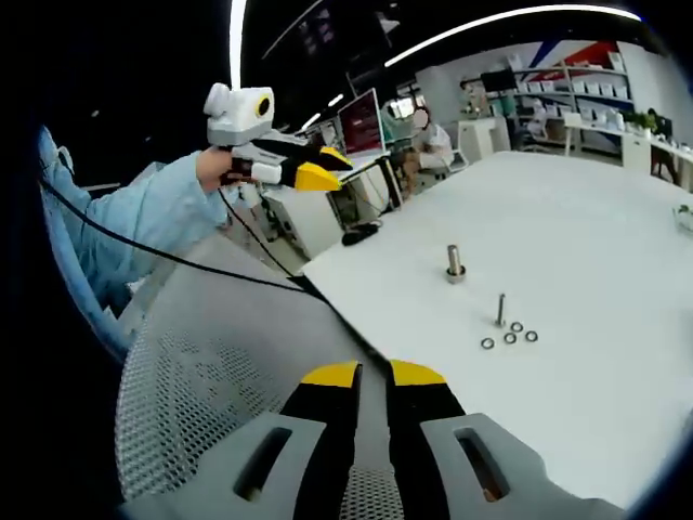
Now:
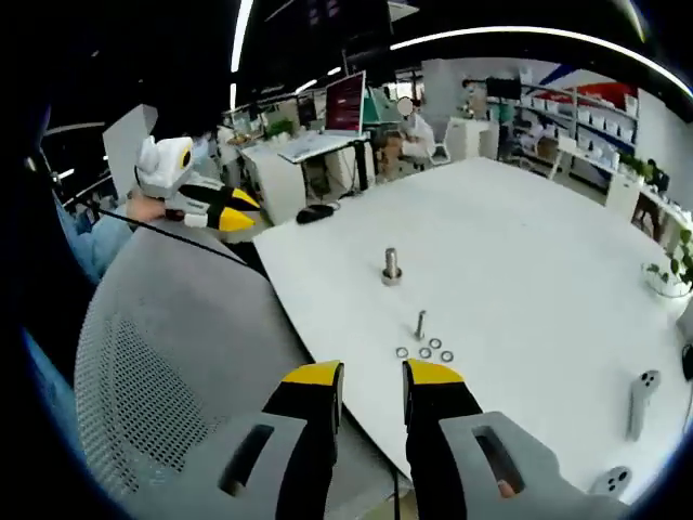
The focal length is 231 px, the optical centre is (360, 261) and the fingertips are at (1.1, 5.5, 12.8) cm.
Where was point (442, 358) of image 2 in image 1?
[527, 339]
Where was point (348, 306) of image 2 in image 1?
[420, 310]
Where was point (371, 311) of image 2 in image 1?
[446, 310]
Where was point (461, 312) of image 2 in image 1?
[532, 291]
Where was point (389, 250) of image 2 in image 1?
[450, 247]
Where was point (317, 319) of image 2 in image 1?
[389, 329]
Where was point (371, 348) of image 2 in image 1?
[456, 345]
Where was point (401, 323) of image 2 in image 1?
[479, 315]
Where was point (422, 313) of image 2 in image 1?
[502, 297]
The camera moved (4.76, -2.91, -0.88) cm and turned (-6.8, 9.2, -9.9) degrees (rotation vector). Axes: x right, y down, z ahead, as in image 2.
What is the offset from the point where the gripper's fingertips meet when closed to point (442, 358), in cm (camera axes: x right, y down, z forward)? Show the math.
Match in image 1: (527, 339)
Lens distortion: too large to triangulate
Depth ≈ 28.8 cm
Right of the camera ≈ 11.5 cm
Down from the camera ≈ 13.6 cm
From the fingertips = (right, down, depth) − fingertips = (11.5, 13.6, 28.8) − (1.1, 5.5, 12.8) = (10.4, 8.1, 16.0) cm
Would closing now pinch that exact spot? no
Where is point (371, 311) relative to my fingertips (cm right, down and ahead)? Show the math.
Match in image 1: (446, 310)
Lens distortion: too large to triangulate
Depth ≈ 37.3 cm
Right of the camera ≈ 1.8 cm
Down from the camera ≈ 8.3 cm
From the fingertips = (right, down, depth) − fingertips = (1.8, 8.3, 37.3) − (1.1, 5.5, 12.8) = (0.7, 2.8, 24.5) cm
Would closing now pinch that exact spot? no
